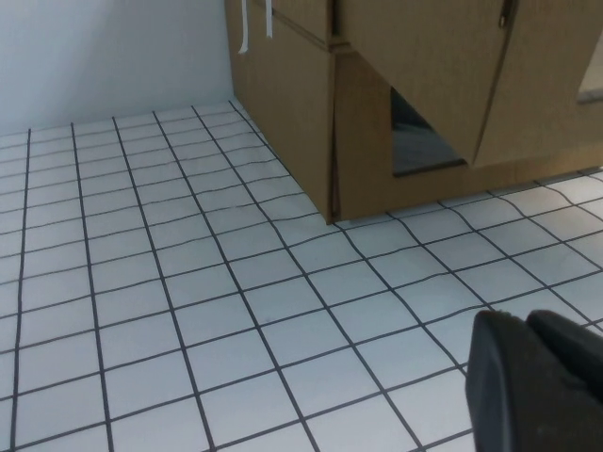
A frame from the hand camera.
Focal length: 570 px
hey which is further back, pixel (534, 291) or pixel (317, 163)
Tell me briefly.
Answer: Pixel (317, 163), by depth.
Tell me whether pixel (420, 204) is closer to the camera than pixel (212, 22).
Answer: Yep.
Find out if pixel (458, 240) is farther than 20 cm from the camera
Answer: Yep.
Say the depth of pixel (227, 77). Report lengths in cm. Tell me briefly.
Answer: About 69.8 cm from the camera.
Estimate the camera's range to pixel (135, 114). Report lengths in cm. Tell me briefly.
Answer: 68.8 cm from the camera.
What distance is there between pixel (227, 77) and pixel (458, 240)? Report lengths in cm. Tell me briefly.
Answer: It's about 39.1 cm.
